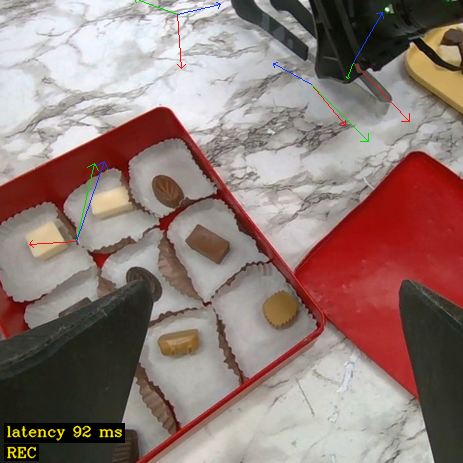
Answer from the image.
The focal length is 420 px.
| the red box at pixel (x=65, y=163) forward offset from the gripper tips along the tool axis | 8 inches |
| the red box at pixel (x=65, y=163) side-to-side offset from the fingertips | left 8 inches |
